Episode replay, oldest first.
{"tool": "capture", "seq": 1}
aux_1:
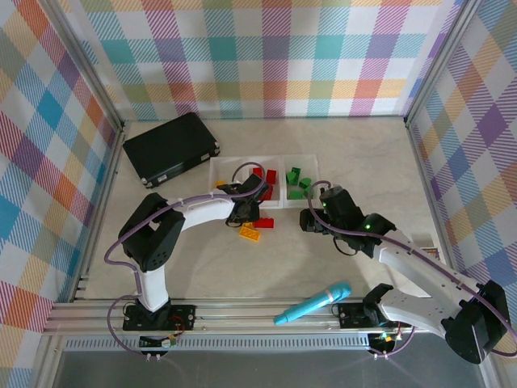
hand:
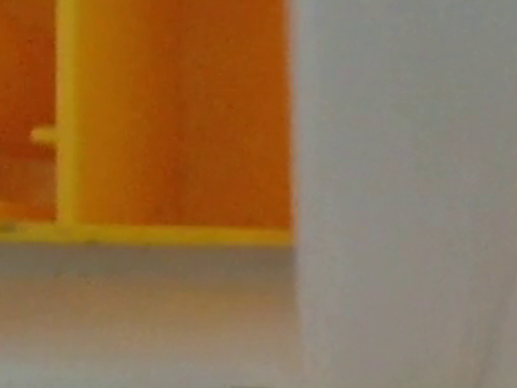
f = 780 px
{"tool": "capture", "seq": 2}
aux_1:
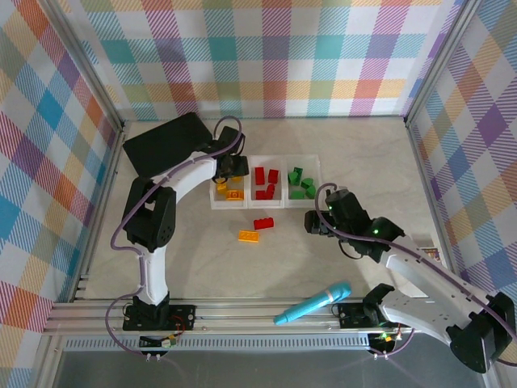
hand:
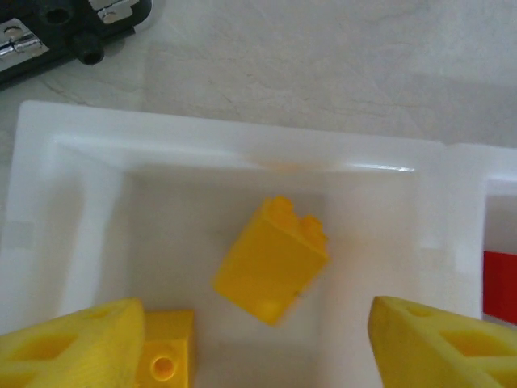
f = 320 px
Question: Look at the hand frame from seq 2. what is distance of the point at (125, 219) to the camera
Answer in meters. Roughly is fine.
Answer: 0.15 m.

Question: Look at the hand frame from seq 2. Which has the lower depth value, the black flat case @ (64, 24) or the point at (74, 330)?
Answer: The point at (74, 330).

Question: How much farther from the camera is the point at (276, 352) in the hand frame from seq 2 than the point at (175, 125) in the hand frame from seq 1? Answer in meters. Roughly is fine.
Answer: 0.06 m.

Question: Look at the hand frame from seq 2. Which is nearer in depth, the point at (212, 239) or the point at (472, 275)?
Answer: The point at (472, 275).

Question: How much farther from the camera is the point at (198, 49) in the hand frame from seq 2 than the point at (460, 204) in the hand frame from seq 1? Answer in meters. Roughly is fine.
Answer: 0.12 m.

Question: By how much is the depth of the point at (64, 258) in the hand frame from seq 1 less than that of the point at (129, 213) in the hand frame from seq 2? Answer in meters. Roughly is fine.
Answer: 0.09 m.

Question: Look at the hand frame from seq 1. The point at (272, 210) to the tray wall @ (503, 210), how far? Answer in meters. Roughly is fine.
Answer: 0.06 m.

